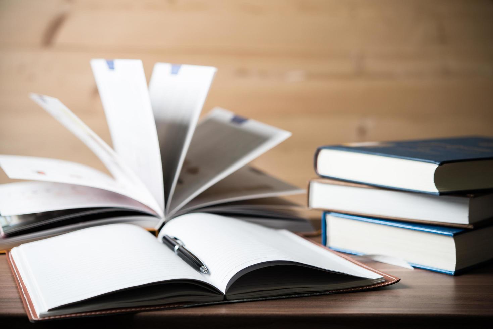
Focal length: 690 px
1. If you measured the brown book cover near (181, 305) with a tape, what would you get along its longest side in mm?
275 mm.
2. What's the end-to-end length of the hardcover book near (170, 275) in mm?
302 mm.
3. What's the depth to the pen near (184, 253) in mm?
576 mm.
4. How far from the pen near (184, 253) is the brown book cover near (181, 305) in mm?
71 mm.
